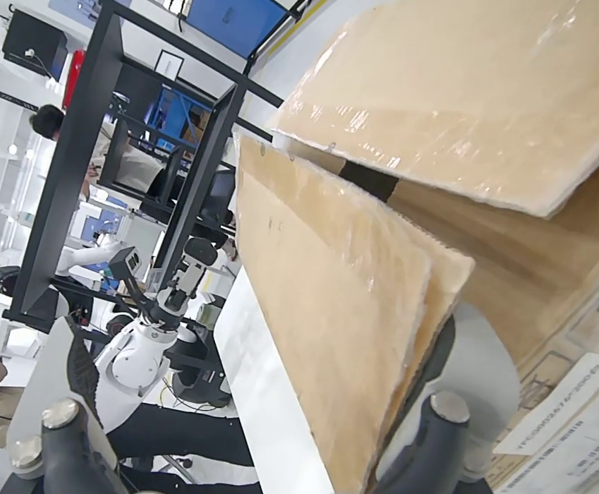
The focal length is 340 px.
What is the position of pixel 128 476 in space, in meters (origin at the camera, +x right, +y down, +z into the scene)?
(-0.455, 0.615, 0.807)

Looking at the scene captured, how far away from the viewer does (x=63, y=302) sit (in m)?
1.377

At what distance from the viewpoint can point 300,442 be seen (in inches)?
16.07

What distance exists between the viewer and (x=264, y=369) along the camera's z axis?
535 mm

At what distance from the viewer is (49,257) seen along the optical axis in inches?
36.04

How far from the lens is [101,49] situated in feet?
2.533

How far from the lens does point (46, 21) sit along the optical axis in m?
3.244

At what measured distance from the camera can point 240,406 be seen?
0.549m

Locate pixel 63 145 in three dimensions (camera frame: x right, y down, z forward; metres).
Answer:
(-0.560, -0.238, 0.768)

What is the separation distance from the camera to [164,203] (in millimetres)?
1773

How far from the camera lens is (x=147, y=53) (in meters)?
3.441

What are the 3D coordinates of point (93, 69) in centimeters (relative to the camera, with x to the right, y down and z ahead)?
(-47.3, -40.5, 76.3)
